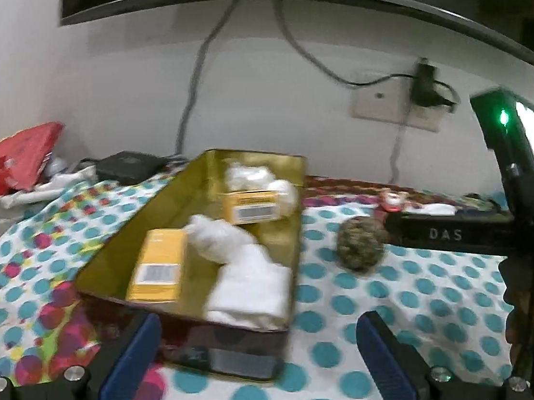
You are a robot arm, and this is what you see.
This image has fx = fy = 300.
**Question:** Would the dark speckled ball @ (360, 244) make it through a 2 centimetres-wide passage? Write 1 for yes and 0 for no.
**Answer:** 0

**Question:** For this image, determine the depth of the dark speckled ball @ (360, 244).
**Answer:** around 0.273 metres

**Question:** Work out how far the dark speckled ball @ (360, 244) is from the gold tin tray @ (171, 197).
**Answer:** around 0.221 metres

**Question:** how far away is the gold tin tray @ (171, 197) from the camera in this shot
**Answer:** around 0.343 metres

